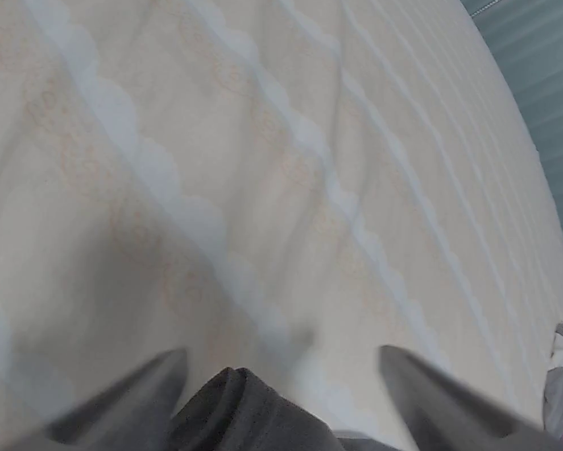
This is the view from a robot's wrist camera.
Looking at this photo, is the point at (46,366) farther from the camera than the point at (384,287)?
No.

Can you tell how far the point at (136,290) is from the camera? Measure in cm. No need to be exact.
9

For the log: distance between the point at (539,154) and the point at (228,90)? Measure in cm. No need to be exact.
167

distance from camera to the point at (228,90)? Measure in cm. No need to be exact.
13

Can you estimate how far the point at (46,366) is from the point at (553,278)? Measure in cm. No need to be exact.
92

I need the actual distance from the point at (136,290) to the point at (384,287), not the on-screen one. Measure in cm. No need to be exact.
13

